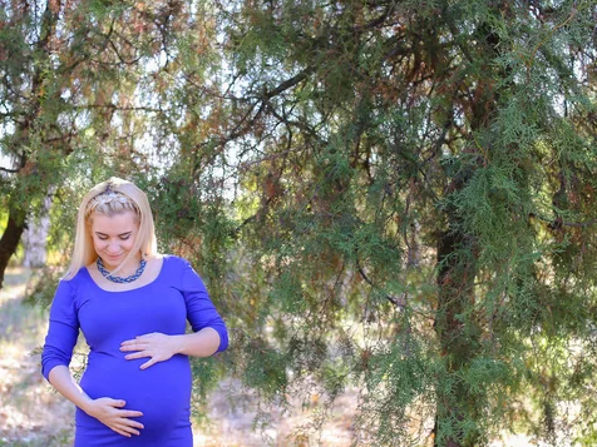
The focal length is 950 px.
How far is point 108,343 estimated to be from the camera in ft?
9.56

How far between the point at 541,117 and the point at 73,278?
2.04m

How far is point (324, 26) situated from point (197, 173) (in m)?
1.00

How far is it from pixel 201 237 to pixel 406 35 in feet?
4.87

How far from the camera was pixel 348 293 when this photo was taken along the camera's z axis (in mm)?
5302

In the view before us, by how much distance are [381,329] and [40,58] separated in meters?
2.43

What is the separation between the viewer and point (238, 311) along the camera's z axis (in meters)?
5.57

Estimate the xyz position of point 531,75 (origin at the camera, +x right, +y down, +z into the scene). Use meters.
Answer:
(0.93, -0.59, 3.83)

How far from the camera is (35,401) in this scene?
10.5m

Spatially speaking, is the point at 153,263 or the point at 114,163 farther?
the point at 114,163

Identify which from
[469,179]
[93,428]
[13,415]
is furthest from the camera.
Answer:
[13,415]

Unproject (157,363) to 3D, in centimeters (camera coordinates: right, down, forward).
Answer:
(-43, 43, 289)

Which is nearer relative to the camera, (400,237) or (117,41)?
(400,237)

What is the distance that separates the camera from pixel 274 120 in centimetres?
516

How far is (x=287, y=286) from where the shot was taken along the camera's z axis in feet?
14.6

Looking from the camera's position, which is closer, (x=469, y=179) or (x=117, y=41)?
(x=469, y=179)

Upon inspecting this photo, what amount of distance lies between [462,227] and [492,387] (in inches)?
30.1

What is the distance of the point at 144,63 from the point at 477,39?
1.97 metres

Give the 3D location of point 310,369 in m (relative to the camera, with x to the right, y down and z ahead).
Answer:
(0.07, 0.81, 5.27)

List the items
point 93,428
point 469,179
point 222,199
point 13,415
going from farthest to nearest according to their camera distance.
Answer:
point 13,415 → point 222,199 → point 469,179 → point 93,428

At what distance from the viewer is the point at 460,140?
195 inches

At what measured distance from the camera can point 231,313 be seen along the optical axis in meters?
5.52

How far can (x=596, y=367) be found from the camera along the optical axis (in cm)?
528
